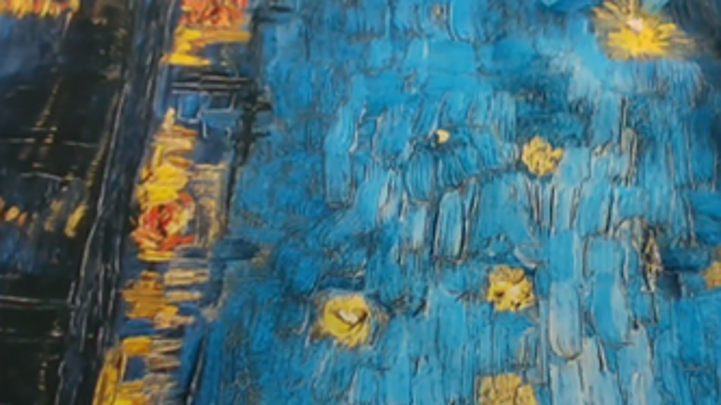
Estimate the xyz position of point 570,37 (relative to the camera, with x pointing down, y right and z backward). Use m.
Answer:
(-0.088, 0.111, -0.516)

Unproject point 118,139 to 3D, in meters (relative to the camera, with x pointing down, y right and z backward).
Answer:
(-0.028, -0.110, -0.471)

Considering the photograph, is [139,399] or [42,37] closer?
[139,399]

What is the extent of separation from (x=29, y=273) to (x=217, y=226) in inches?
3.02

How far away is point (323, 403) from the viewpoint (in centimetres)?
38.0

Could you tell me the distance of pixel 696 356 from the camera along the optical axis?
1.279 ft

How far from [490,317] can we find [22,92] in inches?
9.80

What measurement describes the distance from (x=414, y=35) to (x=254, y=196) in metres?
0.133

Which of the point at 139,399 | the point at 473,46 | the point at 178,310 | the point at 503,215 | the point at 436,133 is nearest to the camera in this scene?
the point at 139,399

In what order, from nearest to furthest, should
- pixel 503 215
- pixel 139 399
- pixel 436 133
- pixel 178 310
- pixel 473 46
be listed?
pixel 139 399 < pixel 178 310 < pixel 503 215 < pixel 436 133 < pixel 473 46

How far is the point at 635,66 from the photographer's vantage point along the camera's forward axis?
0.498 metres

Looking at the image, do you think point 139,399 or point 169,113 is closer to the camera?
point 139,399

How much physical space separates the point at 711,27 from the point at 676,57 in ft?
0.118

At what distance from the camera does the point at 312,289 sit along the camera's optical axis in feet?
1.356

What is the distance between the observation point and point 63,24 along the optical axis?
0.522 m

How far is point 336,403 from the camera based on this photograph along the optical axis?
1.246 ft

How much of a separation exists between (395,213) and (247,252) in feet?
0.218

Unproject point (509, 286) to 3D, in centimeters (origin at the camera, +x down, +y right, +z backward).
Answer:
(3.6, 6.4, -41.4)

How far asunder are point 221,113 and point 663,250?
8.55 inches

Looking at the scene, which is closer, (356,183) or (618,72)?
(356,183)

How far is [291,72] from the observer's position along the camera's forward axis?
49.9 cm

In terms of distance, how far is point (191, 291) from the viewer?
0.415m

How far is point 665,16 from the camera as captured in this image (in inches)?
20.78
